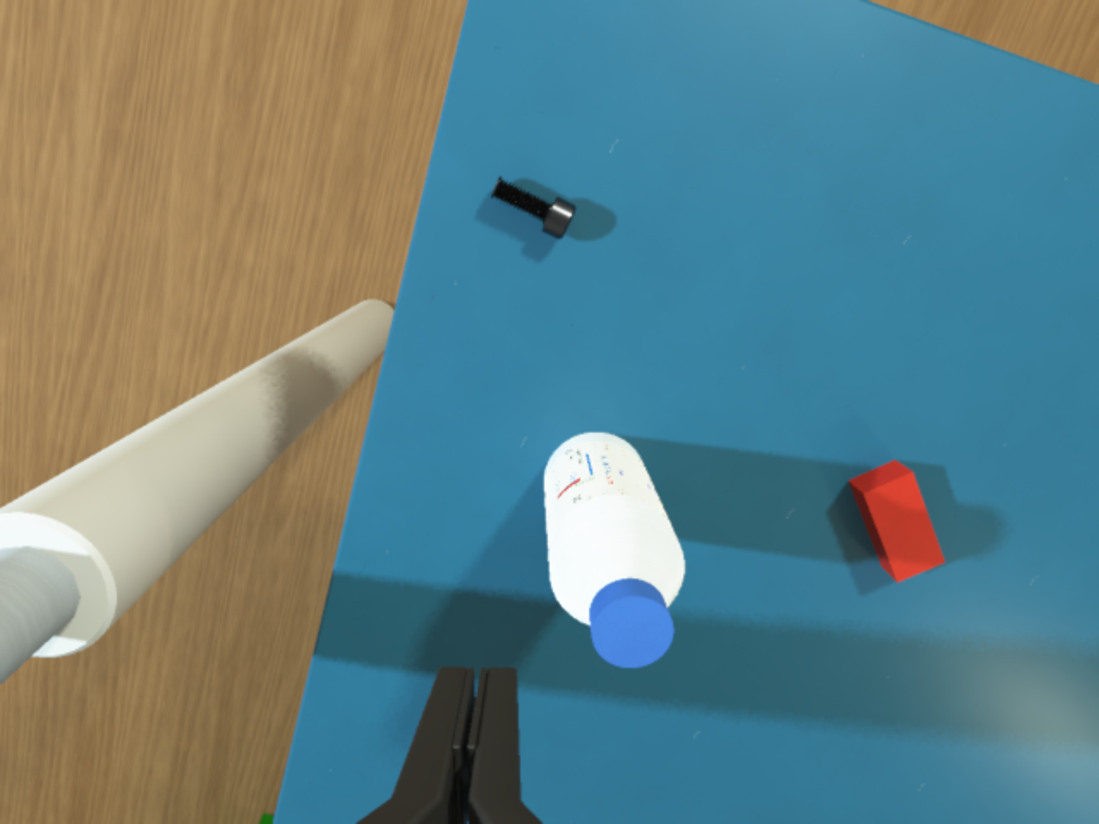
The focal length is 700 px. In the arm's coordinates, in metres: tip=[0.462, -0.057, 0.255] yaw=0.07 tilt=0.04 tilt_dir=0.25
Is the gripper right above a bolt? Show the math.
Bolt: at (538, 206)
Spot straight below the gripper: (512, 363)
Error right in the image ≈ 0.015 m
Error up in the image ≈ 0.080 m
Image right, in the arm's axes = (cos(yaw), sin(yaw)) = (cos(0.07), sin(0.07)) = (0.998, 0.070)
Image up, in the arm's axes = (-sin(yaw), cos(yaw)) = (-0.070, 0.998)
Move = error right · image right + error up · image up = 0.015 · (0.998, 0.070) + 0.080 · (-0.070, 0.998) = (0.009, 0.081) m
Target = tip + move = (0.462, -0.057) + (0.009, 0.081) = (0.471, 0.024) m
Distance to move = √(0.009² + 0.081²) = 0.081 m
Lined up (within 0.02 m)? 0.081 ≥ 0.02, so no
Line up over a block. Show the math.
Block: at (897, 521)
Spot straight below the gripper: (512, 363)
Error right in the image ≈ 0.213 m
Error up in the image ≈ -0.087 m
Image right, in the arm's axes = (cos(yaw), sin(yaw)) = (cos(0.07), sin(0.07)) = (0.998, 0.070)
Image up, in the arm's axes = (-sin(yaw), cos(yaw)) = (-0.070, 0.998)
Move = error right · image right + error up · image up = 0.213 · (0.998, 0.070) + (-0.087) · (-0.070, 0.998) = (0.219, -0.072) m
Target = tip + move = (0.462, -0.057) + (0.219, -0.072) = (0.681, -0.129) m
Distance to move = √(0.219² + (-0.072)²) = 0.231 m
Already lined up (within 0.02 m)? 0.231 ≥ 0.02, so no
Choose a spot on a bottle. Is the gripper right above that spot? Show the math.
Bottle: at (612, 548)
Spot straight below the gripper: (512, 363)
Error right in the image ≈ 0.042 m
Error up in the image ≈ -0.049 m
Image right, in the arm's axes = (cos(yaw), sin(yaw)) = (cos(0.07), sin(0.07)) = (0.998, 0.070)
Image up, in the arm's axes = (-sin(yaw), cos(yaw)) = (-0.070, 0.998)
Move = error right · image right + error up · image up = 0.042 · (0.998, 0.070) + (-0.049) · (-0.070, 0.998) = (0.045, -0.046) m
Target = tip + move = (0.462, -0.057) + (0.045, -0.046) = (0.507, -0.103) m
Distance to move = √(0.045² + (-0.046)²) = 0.064 m
Lined up (within 0.02 m)? 0.064 ≥ 0.02, so no
